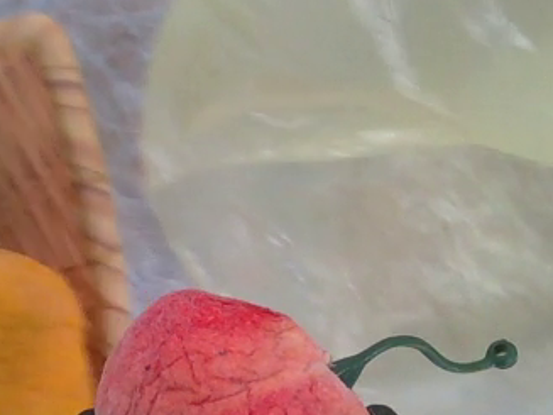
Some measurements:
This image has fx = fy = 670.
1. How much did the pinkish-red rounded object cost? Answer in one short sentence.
I can't tell its price from the photo.
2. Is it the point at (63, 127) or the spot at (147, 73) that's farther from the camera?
the spot at (147, 73)
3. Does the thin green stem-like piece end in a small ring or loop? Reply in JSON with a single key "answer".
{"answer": "yes"}
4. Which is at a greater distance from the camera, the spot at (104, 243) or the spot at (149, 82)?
the spot at (149, 82)
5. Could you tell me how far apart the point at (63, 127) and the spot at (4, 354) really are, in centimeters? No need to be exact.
7 centimeters
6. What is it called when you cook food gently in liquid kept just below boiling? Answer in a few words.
Simmering
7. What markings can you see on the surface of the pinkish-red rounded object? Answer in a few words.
Thin, dark, crease-like lines
